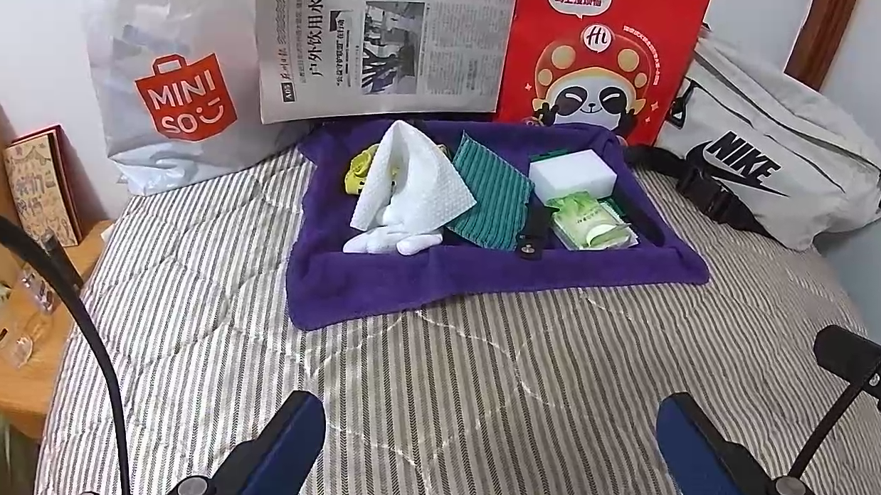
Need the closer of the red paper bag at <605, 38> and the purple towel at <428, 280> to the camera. purple towel
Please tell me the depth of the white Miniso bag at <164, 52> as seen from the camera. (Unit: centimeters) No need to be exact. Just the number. 25
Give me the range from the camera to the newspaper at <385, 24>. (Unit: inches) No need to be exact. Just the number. 15
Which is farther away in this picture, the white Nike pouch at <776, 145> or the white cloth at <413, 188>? white Nike pouch
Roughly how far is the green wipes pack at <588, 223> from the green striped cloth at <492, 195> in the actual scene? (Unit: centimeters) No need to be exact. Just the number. 9
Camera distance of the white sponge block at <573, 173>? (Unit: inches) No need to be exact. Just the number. 17
